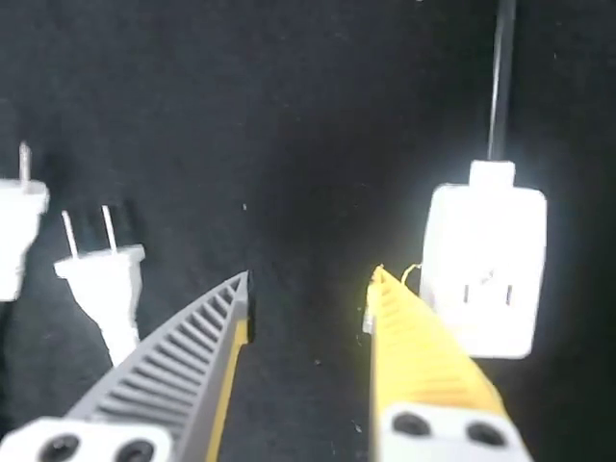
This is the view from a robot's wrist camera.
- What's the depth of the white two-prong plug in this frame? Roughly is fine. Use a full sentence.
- Relative to the camera, the white two-prong plug sits at a depth of 5 inches.
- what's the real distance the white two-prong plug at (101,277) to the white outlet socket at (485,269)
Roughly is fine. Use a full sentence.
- Taking depth into account, the white two-prong plug and the white outlet socket are 4 inches apart.
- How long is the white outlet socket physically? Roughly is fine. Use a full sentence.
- The longest visible dimension of the white outlet socket is 2 inches.
